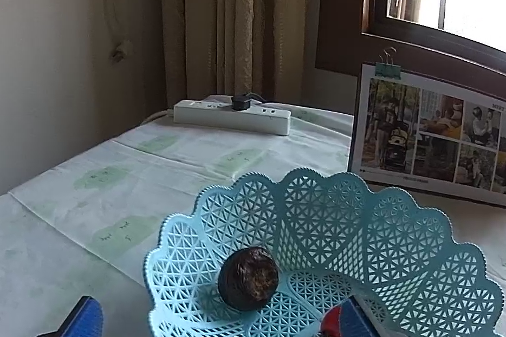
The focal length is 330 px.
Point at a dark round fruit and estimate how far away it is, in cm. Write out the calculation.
Pixel: (250, 272)
Opposite edges: (242, 248), (253, 309)
Size in pixels = sqrt((253 - 242)^2 + (309 - 248)^2) = 62 px
True size: about 3.9 cm
Distance = focal length * true size / size in pixels = 330 * 3.9 / 62 = 20.8 cm
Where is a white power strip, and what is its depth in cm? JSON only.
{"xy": [211, 114], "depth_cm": 50.9}
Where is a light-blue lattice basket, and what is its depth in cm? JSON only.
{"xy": [337, 238], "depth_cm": 25.4}
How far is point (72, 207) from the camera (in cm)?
31.9
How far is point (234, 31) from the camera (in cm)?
69.4
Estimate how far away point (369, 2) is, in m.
0.693
